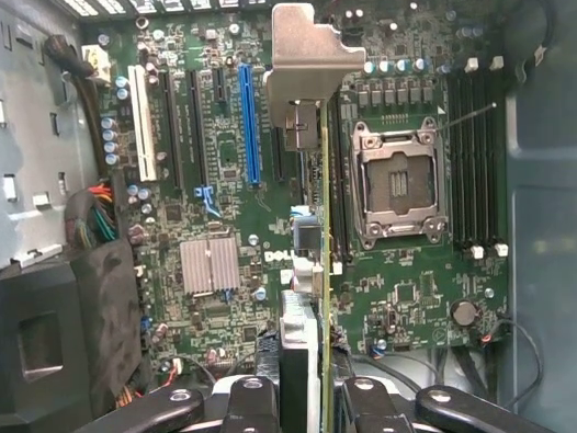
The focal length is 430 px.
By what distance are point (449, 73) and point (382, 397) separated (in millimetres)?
307

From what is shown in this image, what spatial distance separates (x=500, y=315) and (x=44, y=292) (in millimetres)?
346

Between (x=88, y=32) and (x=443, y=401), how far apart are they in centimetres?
34.5

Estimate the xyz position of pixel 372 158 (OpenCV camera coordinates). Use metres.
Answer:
(0.066, -0.046, 0.344)

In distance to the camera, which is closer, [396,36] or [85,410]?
[85,410]

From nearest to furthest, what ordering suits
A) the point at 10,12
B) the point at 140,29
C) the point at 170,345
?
the point at 10,12 < the point at 140,29 < the point at 170,345

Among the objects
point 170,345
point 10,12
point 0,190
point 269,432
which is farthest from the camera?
point 170,345

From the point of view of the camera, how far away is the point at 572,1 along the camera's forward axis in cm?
27.3

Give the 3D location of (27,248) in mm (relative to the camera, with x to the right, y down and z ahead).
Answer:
(-141, 17, 229)

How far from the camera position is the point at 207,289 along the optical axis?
1.135 feet

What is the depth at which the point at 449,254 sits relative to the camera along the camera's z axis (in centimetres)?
36.3

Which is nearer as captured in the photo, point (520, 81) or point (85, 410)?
point (85, 410)

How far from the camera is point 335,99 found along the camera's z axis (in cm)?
34.3

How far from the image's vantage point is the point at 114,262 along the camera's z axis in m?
0.285

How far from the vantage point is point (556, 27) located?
0.289 m

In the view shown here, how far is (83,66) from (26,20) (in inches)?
1.61

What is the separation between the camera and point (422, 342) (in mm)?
370

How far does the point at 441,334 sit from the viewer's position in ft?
1.215

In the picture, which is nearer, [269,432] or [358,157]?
[269,432]

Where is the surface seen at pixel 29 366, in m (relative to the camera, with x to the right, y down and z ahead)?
(-0.131, 0.076, 0.212)

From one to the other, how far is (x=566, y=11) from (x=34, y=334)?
14.43 inches

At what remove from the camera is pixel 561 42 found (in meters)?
0.287

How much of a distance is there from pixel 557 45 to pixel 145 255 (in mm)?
334
